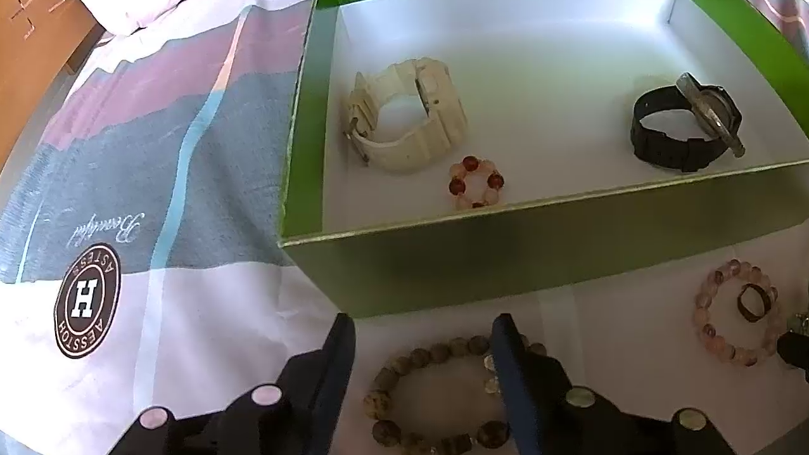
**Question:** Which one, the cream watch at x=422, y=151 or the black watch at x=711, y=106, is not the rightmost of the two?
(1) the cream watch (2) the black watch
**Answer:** (1) the cream watch

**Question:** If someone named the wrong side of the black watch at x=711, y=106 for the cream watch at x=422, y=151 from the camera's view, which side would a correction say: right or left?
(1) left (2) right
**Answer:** (1) left

